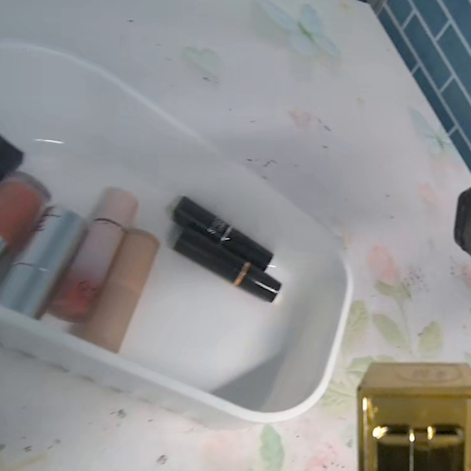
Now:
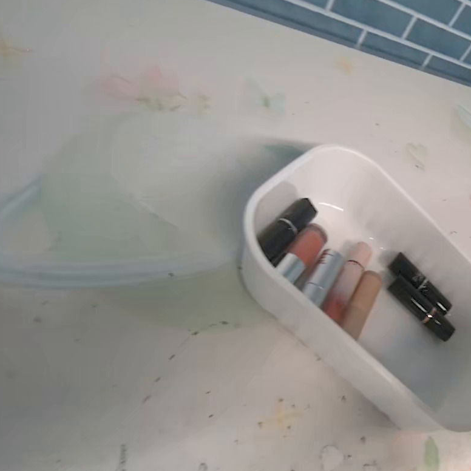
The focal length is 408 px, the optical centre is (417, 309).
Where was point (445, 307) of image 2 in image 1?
[264, 259]
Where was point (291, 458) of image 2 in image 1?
out of view
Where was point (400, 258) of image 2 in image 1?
[185, 204]
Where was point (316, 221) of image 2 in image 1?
[25, 168]
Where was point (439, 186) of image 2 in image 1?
[243, 103]
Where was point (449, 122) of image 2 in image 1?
[249, 19]
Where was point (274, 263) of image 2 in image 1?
out of view
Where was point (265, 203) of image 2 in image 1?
out of view
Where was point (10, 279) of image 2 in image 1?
out of view
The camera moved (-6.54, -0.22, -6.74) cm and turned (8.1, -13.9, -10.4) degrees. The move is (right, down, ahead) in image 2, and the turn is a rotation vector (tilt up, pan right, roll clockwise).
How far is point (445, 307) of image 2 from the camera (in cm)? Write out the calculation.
Same point in image 1: (264, 259)
Lens distortion: small
Corrected for the turn = (264, 259) rotated by (-8.1, 13.9, 10.4) degrees = (376, 302)
Disparity in x = 376 − 445 = -69 px
Pixels from centre = 376 − 417 = -41 px
Depth = (focal length × move right − pixels from centre × move ahead) / disparity = (408 × (-6.54) − (-41) × (-6.74)) / (-69) = (-2668.32 − 276.34) / (-69) = -2944.66 / (-69) = 42.7 cm
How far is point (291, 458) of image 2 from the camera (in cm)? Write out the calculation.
Same point in image 1: out of view, so can't triangulate
Depth ≈ 30.2 cm
